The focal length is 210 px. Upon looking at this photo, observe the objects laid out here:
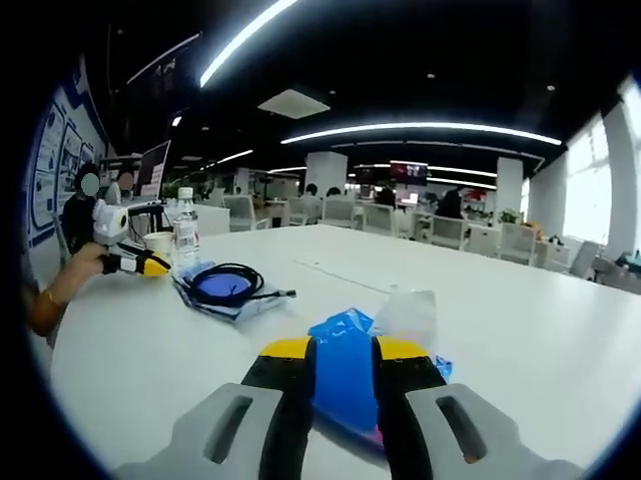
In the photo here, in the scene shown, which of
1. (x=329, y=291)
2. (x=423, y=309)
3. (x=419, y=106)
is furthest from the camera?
(x=419, y=106)

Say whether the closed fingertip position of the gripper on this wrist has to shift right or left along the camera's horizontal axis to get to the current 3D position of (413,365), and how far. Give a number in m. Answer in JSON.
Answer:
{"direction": "right", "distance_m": 0.020}

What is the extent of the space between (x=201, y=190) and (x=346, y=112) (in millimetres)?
4090

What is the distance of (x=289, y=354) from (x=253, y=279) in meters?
0.28

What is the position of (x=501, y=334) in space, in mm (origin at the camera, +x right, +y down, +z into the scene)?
(263, 148, 246)

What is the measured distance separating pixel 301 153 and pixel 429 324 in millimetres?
5292

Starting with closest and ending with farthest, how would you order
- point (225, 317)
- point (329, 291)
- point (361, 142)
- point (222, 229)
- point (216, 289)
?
point (225, 317), point (216, 289), point (329, 291), point (222, 229), point (361, 142)

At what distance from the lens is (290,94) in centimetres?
271.3

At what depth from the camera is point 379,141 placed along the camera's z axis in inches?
183.08

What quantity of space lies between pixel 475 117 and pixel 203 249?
14.056ft

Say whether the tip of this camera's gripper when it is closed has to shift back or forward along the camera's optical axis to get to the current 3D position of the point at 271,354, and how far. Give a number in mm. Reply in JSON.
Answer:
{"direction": "back", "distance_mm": 34}

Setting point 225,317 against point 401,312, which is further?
point 225,317

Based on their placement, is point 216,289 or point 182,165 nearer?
point 216,289

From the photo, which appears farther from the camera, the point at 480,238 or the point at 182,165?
the point at 182,165

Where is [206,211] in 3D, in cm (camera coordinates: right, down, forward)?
(-134.0, -32.5, 184.4)

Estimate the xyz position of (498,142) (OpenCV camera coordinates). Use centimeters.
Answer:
(348.8, -221.4, 328.1)

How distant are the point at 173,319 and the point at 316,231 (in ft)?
2.84

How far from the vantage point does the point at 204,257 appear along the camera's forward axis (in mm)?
491

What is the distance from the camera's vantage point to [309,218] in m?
3.42

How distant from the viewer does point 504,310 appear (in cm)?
32.3

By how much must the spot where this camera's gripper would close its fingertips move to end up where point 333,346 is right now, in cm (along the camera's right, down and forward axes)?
(-1.6, 2.2, 1.8)

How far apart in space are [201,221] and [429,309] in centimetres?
223.3

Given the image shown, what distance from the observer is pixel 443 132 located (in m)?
3.67

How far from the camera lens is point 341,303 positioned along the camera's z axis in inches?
13.68

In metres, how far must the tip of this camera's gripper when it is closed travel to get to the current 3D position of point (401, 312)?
0.04

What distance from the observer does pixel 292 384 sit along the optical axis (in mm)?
70

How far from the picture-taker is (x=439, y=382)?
0.06 meters
